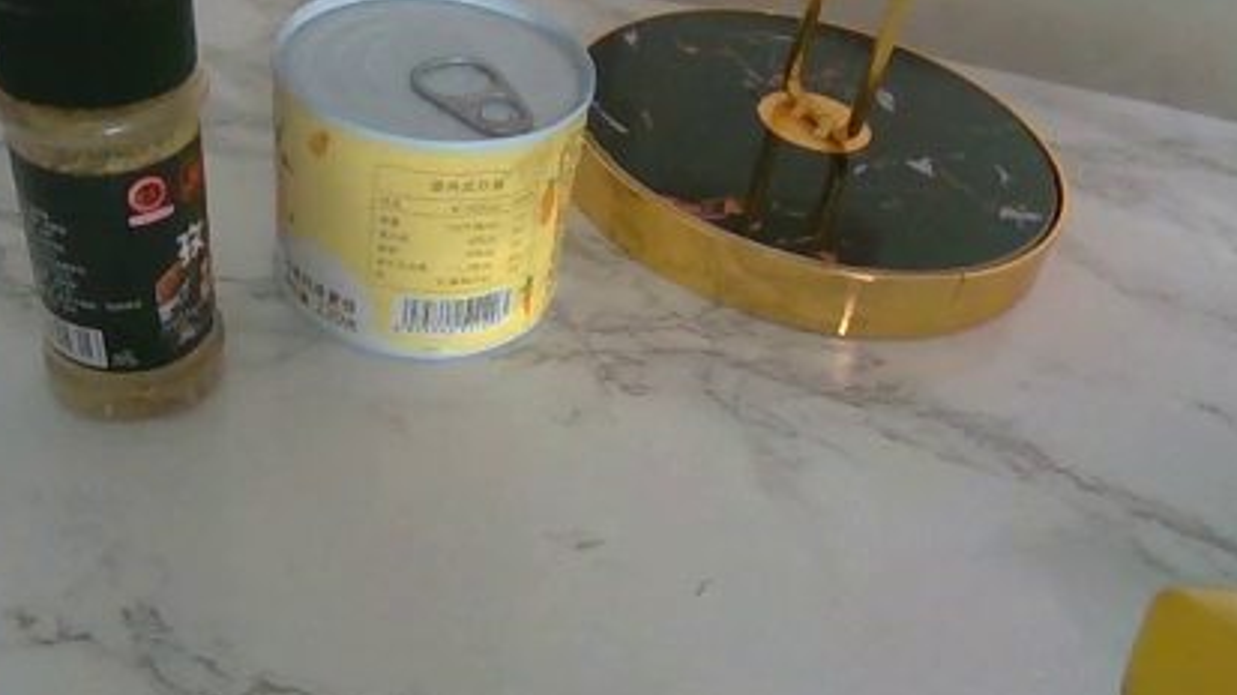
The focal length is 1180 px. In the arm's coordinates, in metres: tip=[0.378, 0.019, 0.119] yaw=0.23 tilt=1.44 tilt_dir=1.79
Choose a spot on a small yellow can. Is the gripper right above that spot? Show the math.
Small yellow can: at (429, 202)
Where the gripper would land: below the image
Error right in the image ≈ -0.017 m
Error up in the image ≈ 0.154 m
Image right, in the arm's axes = (cos(yaw), sin(yaw)) = (cos(0.23), sin(0.23)) = (0.974, 0.228)
Image up, in the arm's axes = (-sin(yaw), cos(yaw)) = (-0.228, 0.974)
Move = error right * image right + error up * image up = -0.017 * (0.974, 0.228) + 0.154 * (-0.228, 0.974) = (-0.052, 0.146) m
Target = tip + move = (0.378, 0.019) + (-0.052, 0.146) = (0.326, 0.165) m
Length of the move = sqrt((-0.052)^2 + 0.146^2) = 0.155 m
Lined up (within 0.02 m)? 0.155 >= 0.02, so no
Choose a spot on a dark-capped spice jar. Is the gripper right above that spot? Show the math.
Dark-capped spice jar: at (91, 151)
Where the gripper would land: below the image
Error right in the image ≈ -0.078 m
Error up in the image ≈ 0.122 m
Image right, in the arm's axes = (cos(yaw), sin(yaw)) = (cos(0.23), sin(0.23)) = (0.974, 0.228)
Image up, in the arm's axes = (-sin(yaw), cos(yaw)) = (-0.228, 0.974)
Move = error right * image right + error up * image up = -0.078 * (0.974, 0.228) + 0.122 * (-0.228, 0.974) = (-0.104, 0.101) m
Target = tip + move = (0.378, 0.019) + (-0.104, 0.101) = (0.274, 0.120) m
Length of the move = sqrt((-0.104)^2 + 0.101^2) = 0.145 m
Lined up (within 0.02 m)? 0.145 >= 0.02, so no
